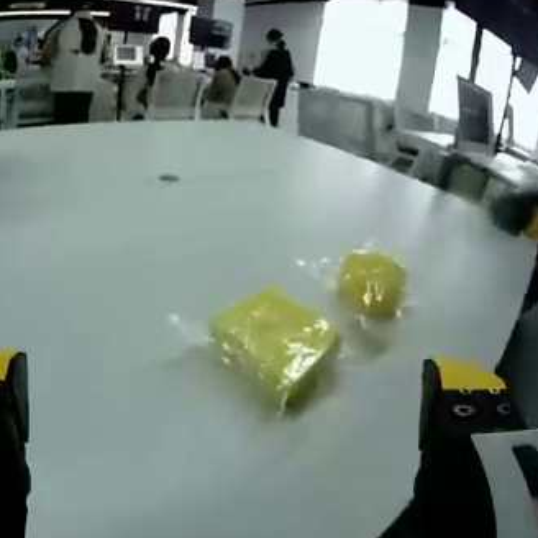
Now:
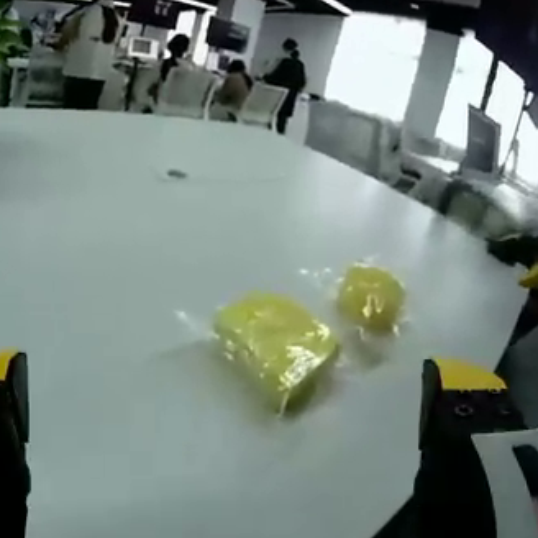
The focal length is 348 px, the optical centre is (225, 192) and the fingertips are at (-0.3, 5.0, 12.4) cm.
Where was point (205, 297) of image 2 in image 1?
[201, 297]
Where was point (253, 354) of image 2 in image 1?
[249, 353]
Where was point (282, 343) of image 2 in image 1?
[280, 340]
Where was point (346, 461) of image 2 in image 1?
[353, 455]
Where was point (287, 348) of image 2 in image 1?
[285, 345]
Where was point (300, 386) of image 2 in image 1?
[300, 383]
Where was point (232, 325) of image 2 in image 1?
[227, 327]
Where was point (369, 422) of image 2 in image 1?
[376, 412]
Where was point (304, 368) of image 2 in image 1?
[303, 364]
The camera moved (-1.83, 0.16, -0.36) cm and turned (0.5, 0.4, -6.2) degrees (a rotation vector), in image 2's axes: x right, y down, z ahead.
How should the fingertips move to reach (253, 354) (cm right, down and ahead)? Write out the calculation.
Same point in image 1: (249, 353)
Lens distortion: too large to triangulate
Depth ≈ 23.4 cm
Right of the camera ≈ 2.1 cm
Down from the camera ≈ 11.7 cm
From the fingertips = (right, down, depth) − fingertips = (2.1, 11.7, 23.4) − (-0.3, 5.0, 12.4) = (2.4, 6.7, 11.0) cm
If I closed now, would that point be between the fingertips? no
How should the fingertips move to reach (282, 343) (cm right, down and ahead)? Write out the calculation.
Same point in image 1: (280, 340)
Lens distortion: too large to triangulate
Depth ≈ 24.7 cm
Right of the camera ≈ 4.4 cm
Down from the camera ≈ 11.6 cm
From the fingertips = (right, down, depth) − fingertips = (4.4, 11.6, 24.7) − (-0.3, 5.0, 12.4) = (4.7, 6.6, 12.3) cm
If I closed now, would that point be between the fingertips? no
